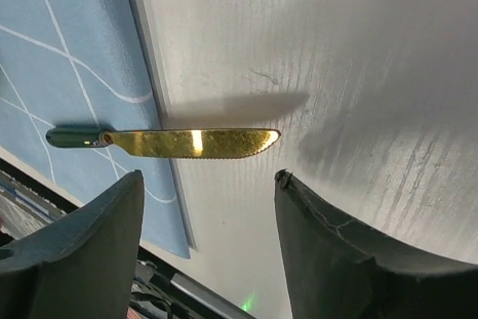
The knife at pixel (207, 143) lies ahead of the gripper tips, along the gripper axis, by 16 mm.
